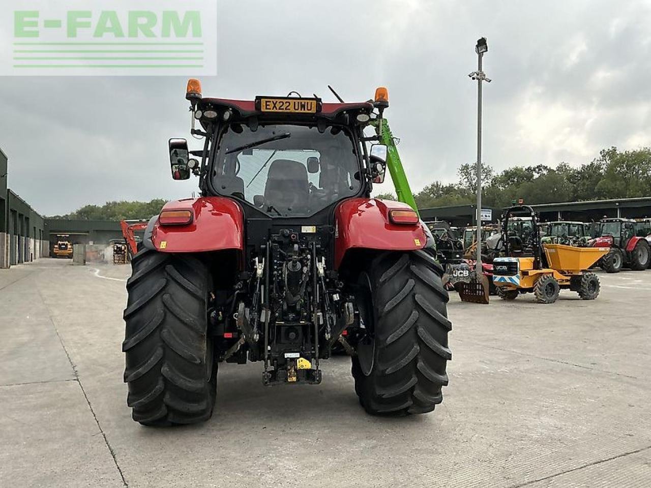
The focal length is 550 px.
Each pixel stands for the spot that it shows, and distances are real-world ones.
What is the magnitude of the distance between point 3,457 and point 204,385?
1.27 meters

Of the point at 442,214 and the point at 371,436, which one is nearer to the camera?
the point at 371,436

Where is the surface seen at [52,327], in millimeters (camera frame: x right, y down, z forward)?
(-4600, 1399, 9242)

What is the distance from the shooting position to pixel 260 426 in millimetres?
3914

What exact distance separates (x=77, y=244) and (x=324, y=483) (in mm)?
40277

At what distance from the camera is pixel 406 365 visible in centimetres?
378

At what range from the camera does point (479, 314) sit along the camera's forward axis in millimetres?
10766

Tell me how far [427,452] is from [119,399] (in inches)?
108

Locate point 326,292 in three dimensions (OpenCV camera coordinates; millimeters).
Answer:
(6, 350, 4004)

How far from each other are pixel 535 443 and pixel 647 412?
1.36m

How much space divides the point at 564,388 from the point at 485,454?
2.02 metres

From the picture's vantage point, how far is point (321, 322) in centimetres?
390

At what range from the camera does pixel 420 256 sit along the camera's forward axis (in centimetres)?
404

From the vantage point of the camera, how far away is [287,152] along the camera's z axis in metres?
4.64

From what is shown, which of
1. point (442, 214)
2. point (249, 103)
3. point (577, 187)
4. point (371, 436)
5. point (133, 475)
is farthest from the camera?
point (577, 187)

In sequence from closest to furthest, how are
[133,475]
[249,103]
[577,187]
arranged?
[133,475], [249,103], [577,187]

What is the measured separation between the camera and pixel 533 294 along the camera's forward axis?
15.0 metres

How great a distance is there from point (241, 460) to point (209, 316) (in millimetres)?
1122

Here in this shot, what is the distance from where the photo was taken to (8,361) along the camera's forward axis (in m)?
6.39

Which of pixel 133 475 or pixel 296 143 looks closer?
pixel 133 475

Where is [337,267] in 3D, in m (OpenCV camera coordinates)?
(0.10, 0.18, 4.21)

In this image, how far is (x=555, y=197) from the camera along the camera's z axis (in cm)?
6512

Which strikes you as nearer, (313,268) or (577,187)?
(313,268)
